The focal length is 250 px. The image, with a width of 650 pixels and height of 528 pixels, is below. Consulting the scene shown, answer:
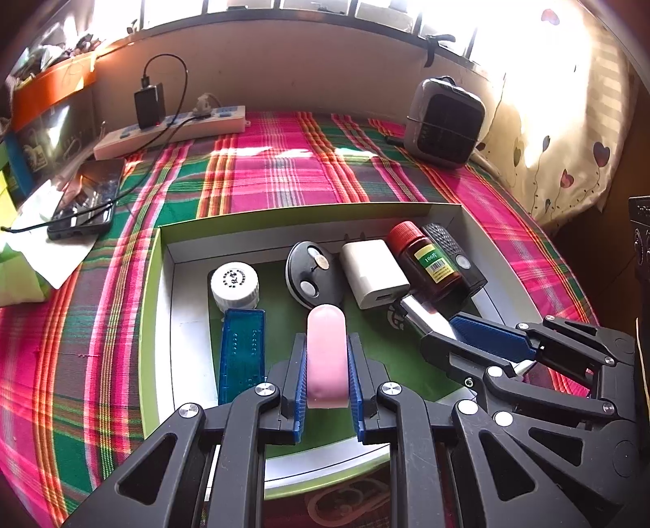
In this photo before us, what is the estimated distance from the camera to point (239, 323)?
118 mm

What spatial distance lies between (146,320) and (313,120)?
40.0 centimetres

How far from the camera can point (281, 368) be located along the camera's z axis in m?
0.09

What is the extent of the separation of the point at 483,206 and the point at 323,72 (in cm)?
37.1

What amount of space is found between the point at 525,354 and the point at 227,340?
15.5cm

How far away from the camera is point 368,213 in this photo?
0.564ft

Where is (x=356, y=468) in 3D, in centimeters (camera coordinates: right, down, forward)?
(1.2, 7.0, 7.1)

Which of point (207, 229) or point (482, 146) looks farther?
point (482, 146)

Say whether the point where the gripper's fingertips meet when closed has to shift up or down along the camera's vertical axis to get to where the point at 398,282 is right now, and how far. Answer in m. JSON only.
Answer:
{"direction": "up", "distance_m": 0.031}

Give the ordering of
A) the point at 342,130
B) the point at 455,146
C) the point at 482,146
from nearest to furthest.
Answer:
1. the point at 455,146
2. the point at 342,130
3. the point at 482,146

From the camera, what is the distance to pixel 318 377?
0.10 m

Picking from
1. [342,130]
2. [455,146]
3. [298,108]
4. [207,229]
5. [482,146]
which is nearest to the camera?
[207,229]

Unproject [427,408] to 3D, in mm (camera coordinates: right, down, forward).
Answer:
(33, 43, 68)

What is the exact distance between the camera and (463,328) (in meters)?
0.13

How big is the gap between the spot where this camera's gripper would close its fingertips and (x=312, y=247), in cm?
5.7

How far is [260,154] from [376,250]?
194mm

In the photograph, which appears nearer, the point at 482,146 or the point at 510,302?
the point at 510,302

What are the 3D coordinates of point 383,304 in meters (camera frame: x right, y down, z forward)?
(0.038, 0.018, 0.157)

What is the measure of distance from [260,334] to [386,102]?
0.52 metres

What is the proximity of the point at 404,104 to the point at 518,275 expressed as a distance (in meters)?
0.43

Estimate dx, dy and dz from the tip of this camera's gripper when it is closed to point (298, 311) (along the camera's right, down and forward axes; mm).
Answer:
(-15, -14, 14)

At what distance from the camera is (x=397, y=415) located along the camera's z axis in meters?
0.07

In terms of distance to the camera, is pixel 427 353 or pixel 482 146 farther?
pixel 482 146

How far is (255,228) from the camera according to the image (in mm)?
153

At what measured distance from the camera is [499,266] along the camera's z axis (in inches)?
6.49

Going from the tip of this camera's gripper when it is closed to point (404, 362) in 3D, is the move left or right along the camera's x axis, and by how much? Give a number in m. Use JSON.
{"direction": "right", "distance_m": 0.047}

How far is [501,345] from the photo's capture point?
0.11 meters
